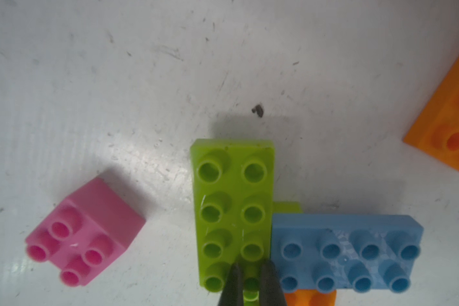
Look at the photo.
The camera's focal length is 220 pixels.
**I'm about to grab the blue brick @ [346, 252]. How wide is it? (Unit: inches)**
1.2 in

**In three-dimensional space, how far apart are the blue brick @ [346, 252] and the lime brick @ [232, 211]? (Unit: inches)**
2.0 in

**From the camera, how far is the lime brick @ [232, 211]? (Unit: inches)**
3.2 in

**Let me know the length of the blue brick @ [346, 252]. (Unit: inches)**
2.4 in

